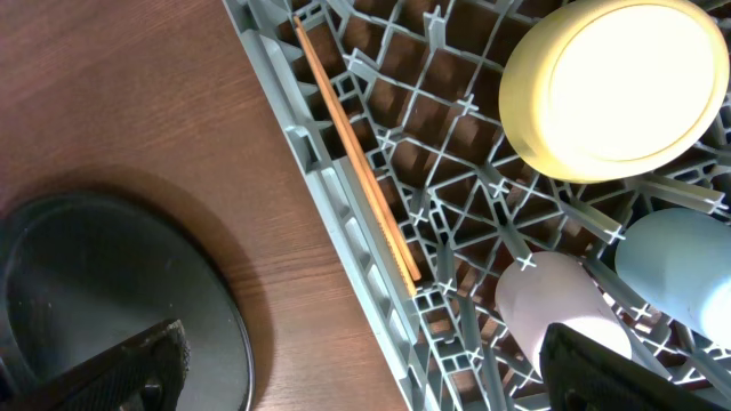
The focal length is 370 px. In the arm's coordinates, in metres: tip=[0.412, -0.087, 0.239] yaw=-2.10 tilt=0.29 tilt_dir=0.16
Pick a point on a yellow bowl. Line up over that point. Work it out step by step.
Yellow bowl: at (615, 81)
Going straight down, the gripper lands at: (413, 191)
Offset right in the picture ≈ 0.112 m
Offset up in the picture ≈ 0.078 m
Picture right, in the arm's axes = (cos(yaw), sin(yaw)) = (cos(-2.10), sin(-2.10)) = (-0.505, -0.863)
Picture up, in the arm's axes = (-sin(yaw), cos(yaw)) = (0.863, -0.505)
Move = offset right * picture right + offset up * picture up = 0.112 * (-0.505, -0.863) + 0.078 * (0.863, -0.505) = (0.011, -0.136) m
New position = tip + move = (0.412, -0.087) + (0.011, -0.136) = (0.423, -0.223) m
Length of the move = sqrt(0.011^2 + (-0.136)^2) = 0.136 m
Lined up before moving (within 0.02 m)? 0.136 >= 0.02, so no
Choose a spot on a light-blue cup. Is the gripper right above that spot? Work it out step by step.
Light-blue cup: at (674, 252)
Going straight down, the gripper lands at: (413, 191)
Offset right in the picture ≈ 0.171 m
Offset up in the picture ≈ -0.025 m
Picture right, in the arm's axes = (cos(yaw), sin(yaw)) = (cos(-2.10), sin(-2.10)) = (-0.505, -0.863)
Picture up, in the arm's axes = (-sin(yaw), cos(yaw)) = (0.863, -0.505)
Move = offset right * picture right + offset up * picture up = 0.171 * (-0.505, -0.863) + (-0.025) * (0.863, -0.505) = (-0.108, -0.135) m
New position = tip + move = (0.412, -0.087) + (-0.108, -0.135) = (0.304, -0.222) m
Length of the move = sqrt((-0.108)^2 + (-0.135)^2) = 0.173 m
Lined up (within 0.02 m)? 0.173 >= 0.02, so no
